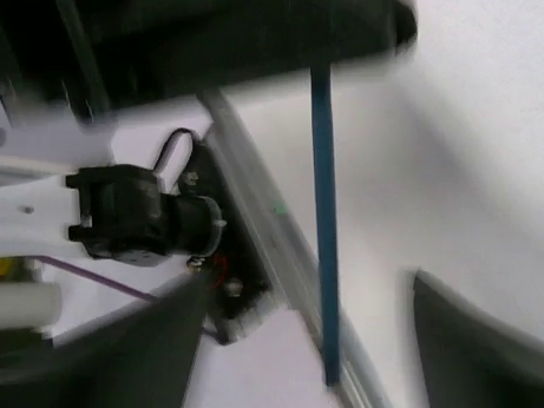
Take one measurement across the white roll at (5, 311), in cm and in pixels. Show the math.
Physical span ≈ 7.6 cm
Edge pixels: (5, 283), (5, 328)
Span in the image = 328 - 283 = 45 px
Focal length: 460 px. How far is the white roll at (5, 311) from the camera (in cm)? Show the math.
Distance from the camera = focal length · physical span / span in the image = 460 · 7.6 / 45 = 77.7 cm
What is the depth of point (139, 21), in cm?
12.6
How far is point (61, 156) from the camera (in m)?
0.710
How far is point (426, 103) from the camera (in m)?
0.342
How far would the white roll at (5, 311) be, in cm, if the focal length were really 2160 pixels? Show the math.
Distance from the camera = focal length · physical span / span in the image = 2160 · 7.6 / 45 = 364.8 cm
